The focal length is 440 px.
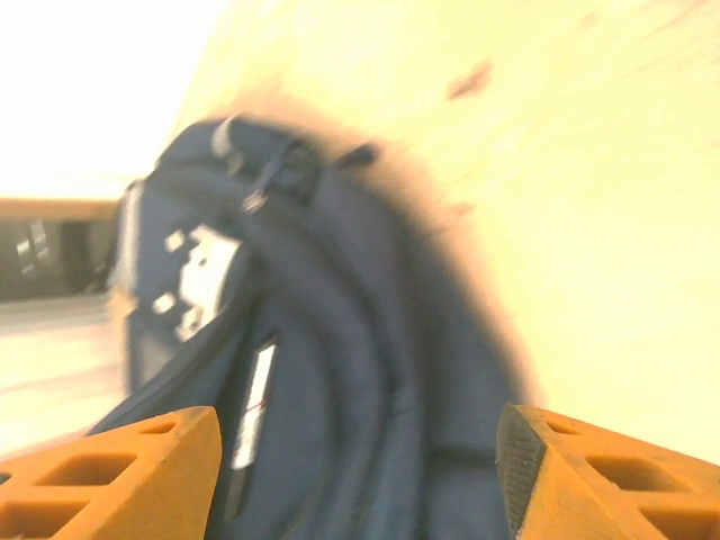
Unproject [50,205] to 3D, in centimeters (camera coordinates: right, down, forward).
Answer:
(-50.4, -10.2, 72.0)

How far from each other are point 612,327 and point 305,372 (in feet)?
0.574

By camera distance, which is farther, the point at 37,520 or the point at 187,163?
the point at 187,163

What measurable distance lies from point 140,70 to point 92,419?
601mm

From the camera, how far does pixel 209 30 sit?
487 mm

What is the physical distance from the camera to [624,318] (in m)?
0.213

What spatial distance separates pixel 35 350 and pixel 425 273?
0.813m

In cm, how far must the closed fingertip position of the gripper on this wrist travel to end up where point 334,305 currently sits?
17.2

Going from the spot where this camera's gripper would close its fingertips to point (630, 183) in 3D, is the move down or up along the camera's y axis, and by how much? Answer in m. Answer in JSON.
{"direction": "up", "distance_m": 0.073}

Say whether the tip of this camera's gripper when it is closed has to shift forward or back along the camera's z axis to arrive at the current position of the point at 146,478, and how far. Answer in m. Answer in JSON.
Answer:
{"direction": "back", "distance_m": 0.030}

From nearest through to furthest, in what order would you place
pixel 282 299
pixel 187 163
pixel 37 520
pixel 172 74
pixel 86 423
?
pixel 37 520 → pixel 282 299 → pixel 187 163 → pixel 172 74 → pixel 86 423

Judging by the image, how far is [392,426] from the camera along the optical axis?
238 millimetres

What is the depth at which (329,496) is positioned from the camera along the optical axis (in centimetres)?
25.7

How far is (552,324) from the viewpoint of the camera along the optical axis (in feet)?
0.783

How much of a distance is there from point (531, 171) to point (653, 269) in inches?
3.04

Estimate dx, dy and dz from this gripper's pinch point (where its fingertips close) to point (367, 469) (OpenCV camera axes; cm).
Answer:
(0.5, 7.6, 14.7)

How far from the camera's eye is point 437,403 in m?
0.257

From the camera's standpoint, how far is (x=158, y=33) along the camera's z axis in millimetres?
537

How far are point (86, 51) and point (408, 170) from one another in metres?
0.459

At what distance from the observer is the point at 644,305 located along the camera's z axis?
0.678 ft

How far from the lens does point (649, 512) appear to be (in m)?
0.058

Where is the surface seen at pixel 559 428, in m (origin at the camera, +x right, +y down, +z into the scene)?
(0.037, 0.029, 0.081)

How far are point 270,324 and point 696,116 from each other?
25.8 cm

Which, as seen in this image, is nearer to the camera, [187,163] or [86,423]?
[187,163]

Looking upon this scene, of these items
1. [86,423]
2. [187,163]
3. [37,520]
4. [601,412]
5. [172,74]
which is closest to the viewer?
[37,520]

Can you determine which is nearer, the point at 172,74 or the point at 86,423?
the point at 172,74

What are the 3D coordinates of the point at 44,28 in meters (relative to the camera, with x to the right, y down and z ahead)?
(-0.341, -0.260, 0.480)
